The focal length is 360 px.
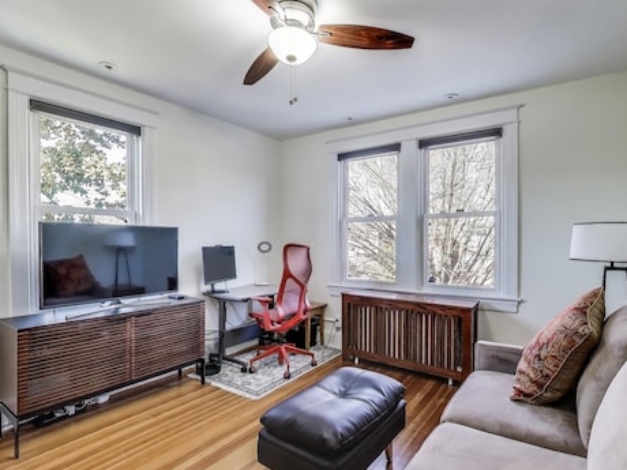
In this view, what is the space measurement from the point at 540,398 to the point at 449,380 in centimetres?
157

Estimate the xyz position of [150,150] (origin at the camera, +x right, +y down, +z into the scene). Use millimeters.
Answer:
(-1460, -753, 3302)

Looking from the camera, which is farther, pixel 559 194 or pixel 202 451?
pixel 559 194

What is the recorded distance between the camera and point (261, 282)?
440 cm

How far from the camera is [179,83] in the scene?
304cm

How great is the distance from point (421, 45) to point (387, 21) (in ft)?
1.22

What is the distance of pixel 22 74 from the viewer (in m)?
2.55

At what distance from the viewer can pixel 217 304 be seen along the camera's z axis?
3674 millimetres

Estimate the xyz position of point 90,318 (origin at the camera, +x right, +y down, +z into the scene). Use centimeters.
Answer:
(-150, 57, 245)

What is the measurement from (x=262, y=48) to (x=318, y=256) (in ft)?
8.10

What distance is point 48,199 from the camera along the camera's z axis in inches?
107

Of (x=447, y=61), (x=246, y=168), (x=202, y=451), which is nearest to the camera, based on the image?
(x=202, y=451)

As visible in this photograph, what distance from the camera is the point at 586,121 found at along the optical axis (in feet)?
9.24

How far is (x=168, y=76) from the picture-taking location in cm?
291

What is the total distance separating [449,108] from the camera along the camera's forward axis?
344cm

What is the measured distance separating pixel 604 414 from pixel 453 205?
2.69m

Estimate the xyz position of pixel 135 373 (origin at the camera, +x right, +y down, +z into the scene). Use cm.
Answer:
(-131, 104, 266)

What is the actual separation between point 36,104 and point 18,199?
0.71 meters

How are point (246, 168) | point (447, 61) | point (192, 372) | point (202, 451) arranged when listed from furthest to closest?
1. point (246, 168)
2. point (192, 372)
3. point (447, 61)
4. point (202, 451)

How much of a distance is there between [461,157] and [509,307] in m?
1.48

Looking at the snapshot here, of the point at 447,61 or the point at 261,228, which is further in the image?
the point at 261,228

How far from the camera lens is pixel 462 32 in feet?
7.30
